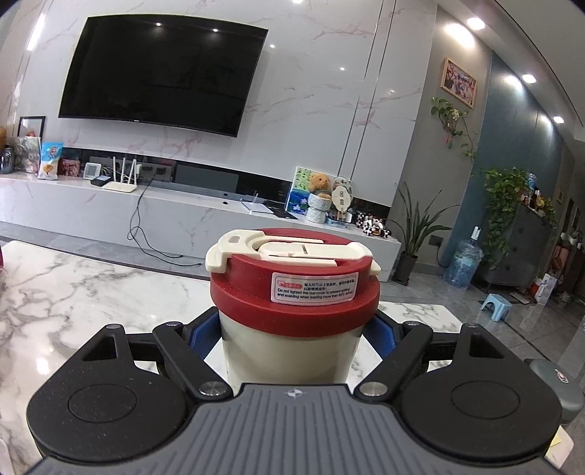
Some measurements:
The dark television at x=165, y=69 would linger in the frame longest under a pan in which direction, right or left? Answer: Left.
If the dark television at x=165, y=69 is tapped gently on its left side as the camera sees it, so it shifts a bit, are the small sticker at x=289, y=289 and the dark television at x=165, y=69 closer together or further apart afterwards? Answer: Closer together.
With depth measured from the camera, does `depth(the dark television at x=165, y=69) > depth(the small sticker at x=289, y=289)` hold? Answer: Yes.
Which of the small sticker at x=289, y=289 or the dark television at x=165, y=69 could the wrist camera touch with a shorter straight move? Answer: The small sticker.
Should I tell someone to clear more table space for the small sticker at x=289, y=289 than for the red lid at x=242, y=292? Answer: No.
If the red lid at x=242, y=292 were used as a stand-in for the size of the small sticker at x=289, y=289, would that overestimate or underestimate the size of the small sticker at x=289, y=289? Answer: Overestimate.
